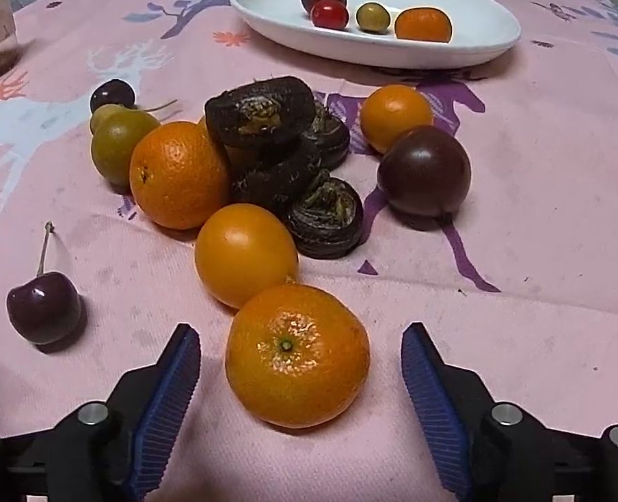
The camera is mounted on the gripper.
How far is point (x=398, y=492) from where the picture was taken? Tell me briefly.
Maybe 109 mm.
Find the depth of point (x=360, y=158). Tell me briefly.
Approximately 215 mm.
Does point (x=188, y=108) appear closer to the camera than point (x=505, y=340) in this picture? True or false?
false
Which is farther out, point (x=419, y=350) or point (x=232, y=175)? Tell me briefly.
The farther one is point (x=232, y=175).
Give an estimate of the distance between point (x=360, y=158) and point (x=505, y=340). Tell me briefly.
Just about 119 mm.
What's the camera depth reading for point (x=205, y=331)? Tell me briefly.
Somewhere near 146 mm.
